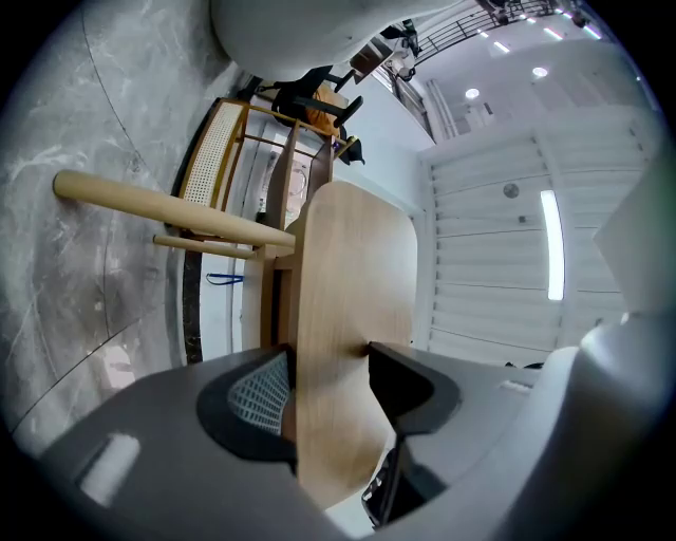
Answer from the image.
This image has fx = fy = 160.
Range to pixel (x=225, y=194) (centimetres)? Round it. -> 75 centimetres
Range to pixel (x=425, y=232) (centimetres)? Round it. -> 233 centimetres
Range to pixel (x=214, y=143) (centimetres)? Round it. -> 47 centimetres
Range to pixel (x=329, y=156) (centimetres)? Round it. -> 80 centimetres
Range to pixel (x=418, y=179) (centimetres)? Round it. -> 231 centimetres
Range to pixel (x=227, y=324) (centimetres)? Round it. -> 84 centimetres
